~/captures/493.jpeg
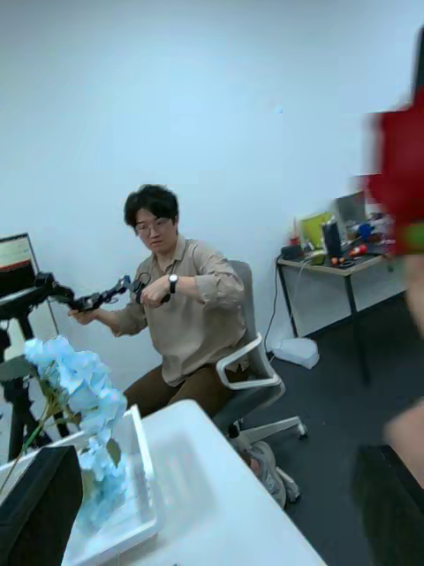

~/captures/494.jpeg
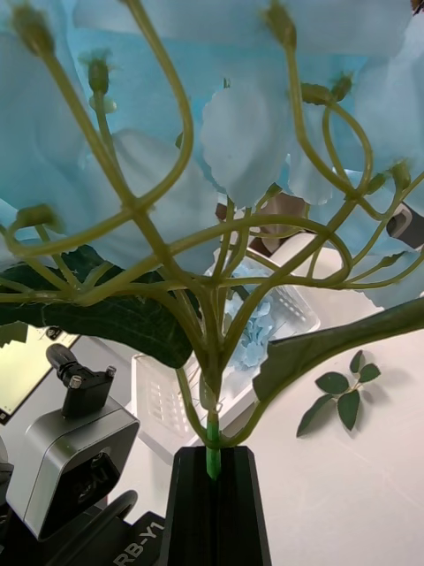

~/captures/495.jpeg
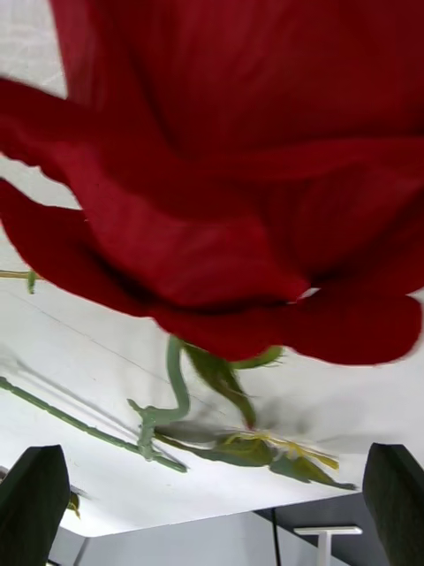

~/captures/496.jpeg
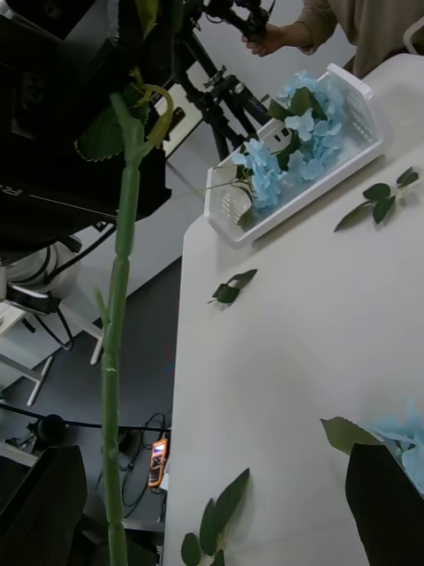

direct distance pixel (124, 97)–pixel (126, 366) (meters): 2.56
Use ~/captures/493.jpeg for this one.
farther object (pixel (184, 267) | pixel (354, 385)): pixel (354, 385)
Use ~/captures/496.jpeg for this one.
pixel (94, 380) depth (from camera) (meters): 2.77
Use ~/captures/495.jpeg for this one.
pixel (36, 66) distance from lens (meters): 0.11
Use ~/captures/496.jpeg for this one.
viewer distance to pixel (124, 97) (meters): 0.13
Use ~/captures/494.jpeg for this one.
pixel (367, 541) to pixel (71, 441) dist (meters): 0.35
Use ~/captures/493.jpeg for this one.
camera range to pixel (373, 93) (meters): 2.50
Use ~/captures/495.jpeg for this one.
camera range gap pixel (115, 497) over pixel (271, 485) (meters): 0.18
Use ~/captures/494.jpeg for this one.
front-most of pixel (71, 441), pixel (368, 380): pixel (71, 441)
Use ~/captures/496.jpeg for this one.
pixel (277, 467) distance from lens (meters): 0.41
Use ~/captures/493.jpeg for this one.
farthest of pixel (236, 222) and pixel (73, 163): pixel (236, 222)
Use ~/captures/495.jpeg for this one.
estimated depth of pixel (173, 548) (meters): 2.22
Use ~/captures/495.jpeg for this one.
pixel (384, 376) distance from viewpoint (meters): 0.15
